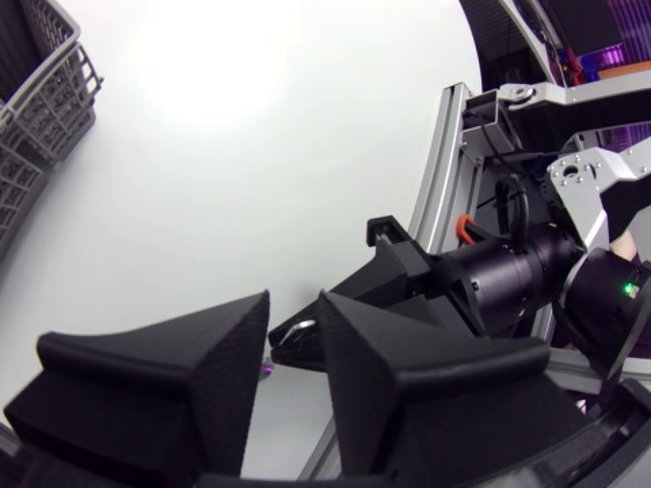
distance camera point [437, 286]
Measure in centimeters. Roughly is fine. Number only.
16

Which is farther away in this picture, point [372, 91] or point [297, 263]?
point [372, 91]

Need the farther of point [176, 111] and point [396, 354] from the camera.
point [176, 111]

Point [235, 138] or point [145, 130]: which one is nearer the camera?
point [145, 130]

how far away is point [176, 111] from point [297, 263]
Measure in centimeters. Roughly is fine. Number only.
17

